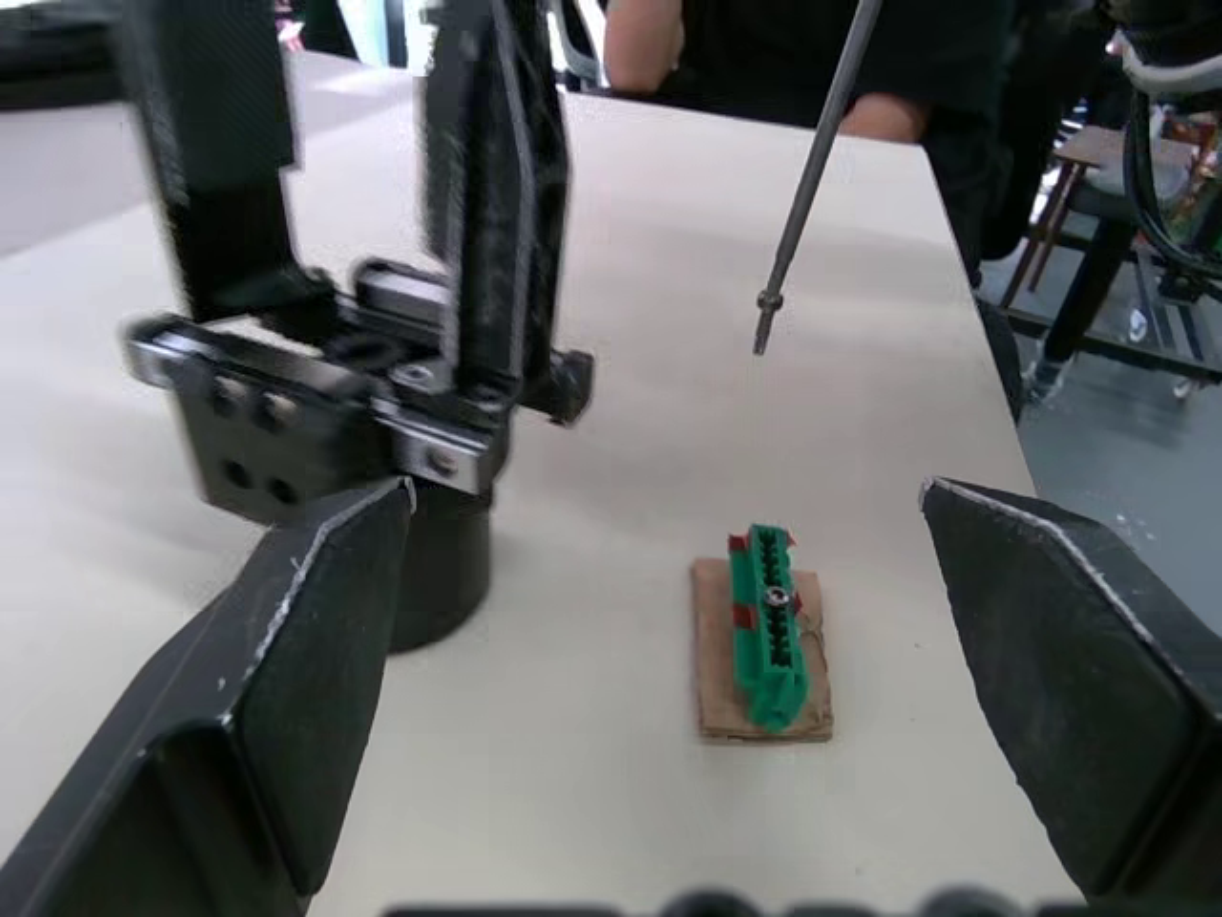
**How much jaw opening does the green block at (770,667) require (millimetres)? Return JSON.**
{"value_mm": 13}

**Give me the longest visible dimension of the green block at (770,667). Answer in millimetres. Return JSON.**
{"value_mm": 47}

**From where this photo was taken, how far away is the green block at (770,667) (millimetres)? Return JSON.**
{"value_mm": 148}

